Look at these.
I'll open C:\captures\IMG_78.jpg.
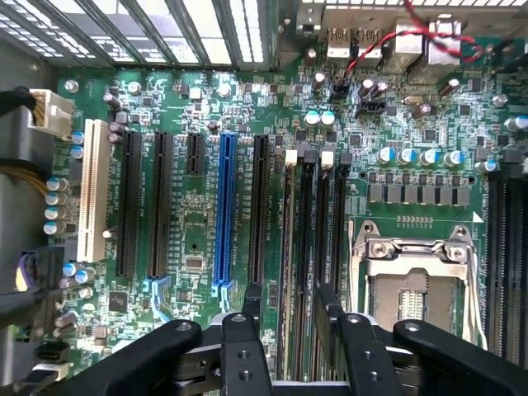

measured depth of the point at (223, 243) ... 7.7in
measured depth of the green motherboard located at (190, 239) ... 8.0in
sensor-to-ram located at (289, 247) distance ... 7.8in
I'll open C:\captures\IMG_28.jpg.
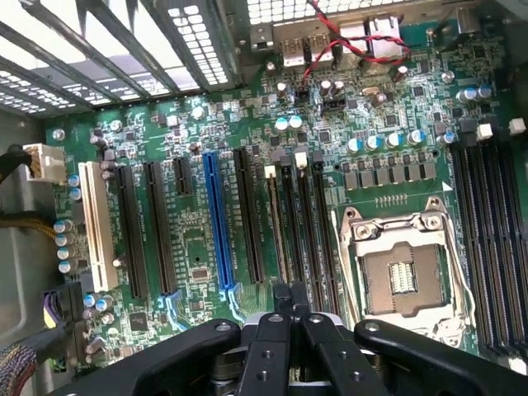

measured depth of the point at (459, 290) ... 8.4in
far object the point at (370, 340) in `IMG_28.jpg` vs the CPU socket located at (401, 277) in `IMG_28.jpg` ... The CPU socket located at (401, 277) in `IMG_28.jpg`
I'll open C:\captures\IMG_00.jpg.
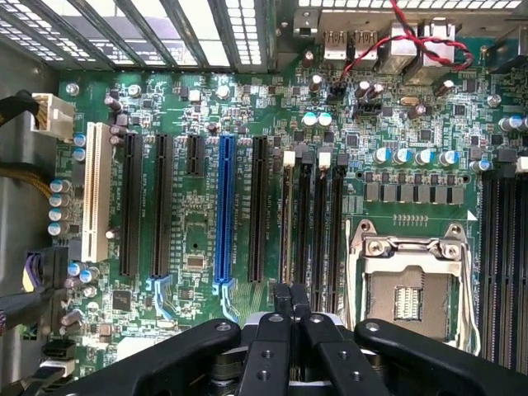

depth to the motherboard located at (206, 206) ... 8.2in
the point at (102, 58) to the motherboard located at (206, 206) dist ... 4.4in
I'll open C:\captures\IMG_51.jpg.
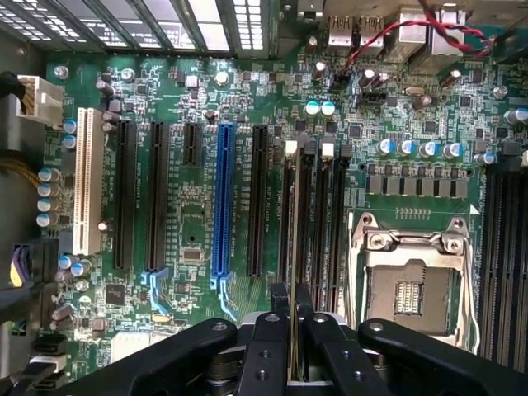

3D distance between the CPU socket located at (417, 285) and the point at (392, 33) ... 5.8in
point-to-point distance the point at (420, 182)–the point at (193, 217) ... 5.5in
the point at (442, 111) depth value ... 7.8in
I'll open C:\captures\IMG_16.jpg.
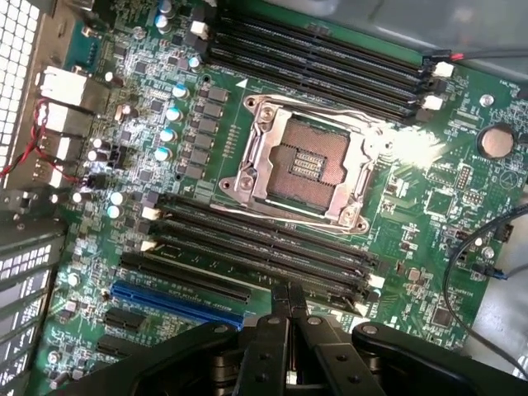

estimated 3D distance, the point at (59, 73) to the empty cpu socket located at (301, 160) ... 5.9in
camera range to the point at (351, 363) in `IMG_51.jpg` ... 3.2in
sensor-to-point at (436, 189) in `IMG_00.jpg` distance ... 7.8in
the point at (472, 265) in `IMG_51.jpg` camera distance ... 7.8in
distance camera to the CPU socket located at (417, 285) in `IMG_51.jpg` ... 7.8in
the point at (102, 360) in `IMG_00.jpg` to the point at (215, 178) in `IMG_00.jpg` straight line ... 5.5in
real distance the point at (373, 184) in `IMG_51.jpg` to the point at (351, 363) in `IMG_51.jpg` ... 5.2in
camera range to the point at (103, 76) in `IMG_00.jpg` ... 8.3in
